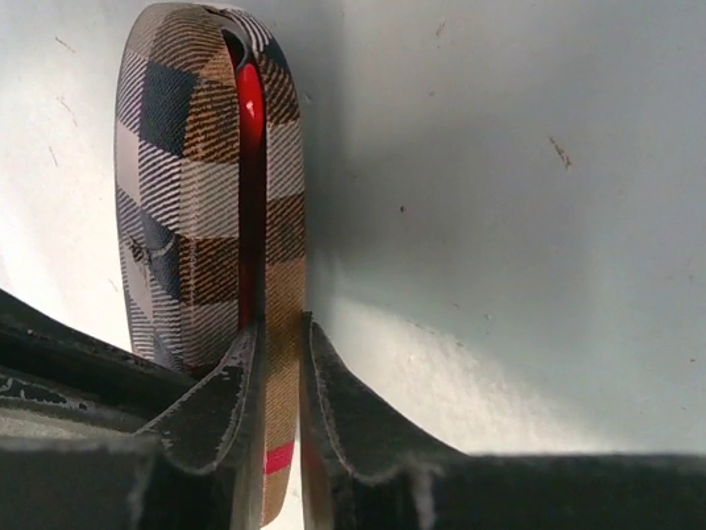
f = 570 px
(1) Estimate the camera's range to the surface at (x=44, y=79). Use millimeters.
Solution: ~243 millimetres
(2) Estimate the camera's range to the surface at (x=71, y=185). Use millimeters.
Solution: ~264 millimetres
(3) Estimate the camera's range to the surface at (x=23, y=385). Use millimeters.
Solution: ~107 millimetres
